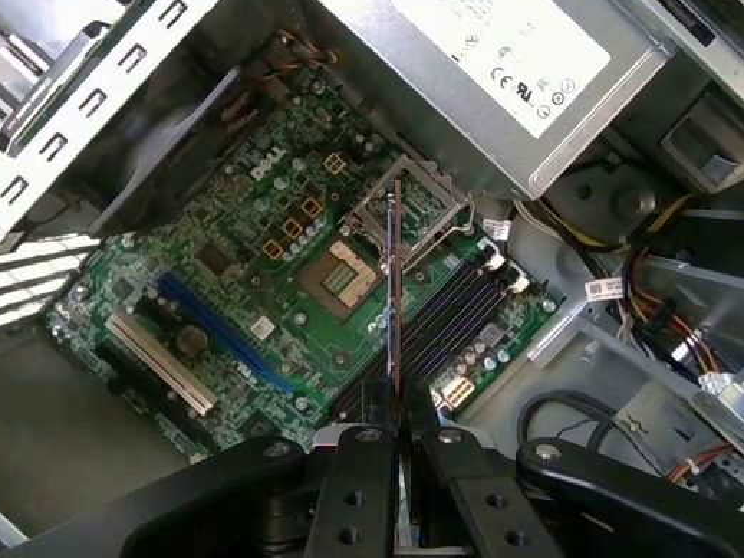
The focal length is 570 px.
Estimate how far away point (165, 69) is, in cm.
22.1
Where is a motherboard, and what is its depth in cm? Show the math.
Position in the image: (234, 319)
Endpoints: (167, 436), (440, 175)
Size in pixels = sqrt((440 - 167)^2 + (436 - 175)^2) = 378 px
Actual size ≈ 24.8 cm
Depth = focal length * actual size / size in pixels = 570 * 24.8 / 378 = 37.4 cm
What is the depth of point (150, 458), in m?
0.35
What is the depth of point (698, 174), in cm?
22.2
